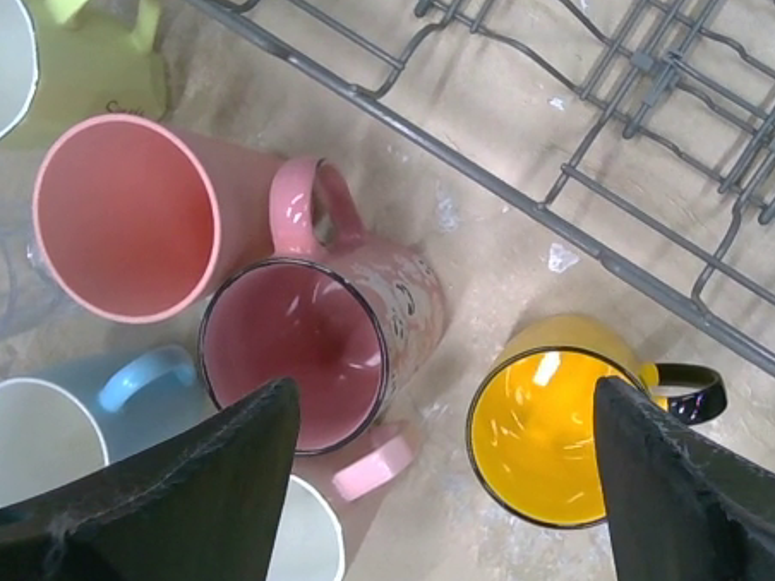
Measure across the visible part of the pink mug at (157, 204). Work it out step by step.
Physical size ≈ 8.6 cm
Opposite edges: (124, 321), (179, 128)
Size in the image = sqrt((179 - 124)^2 + (321 - 128)^2) = 201 px
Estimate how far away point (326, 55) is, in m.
0.380
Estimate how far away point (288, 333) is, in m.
0.352
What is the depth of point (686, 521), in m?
0.084
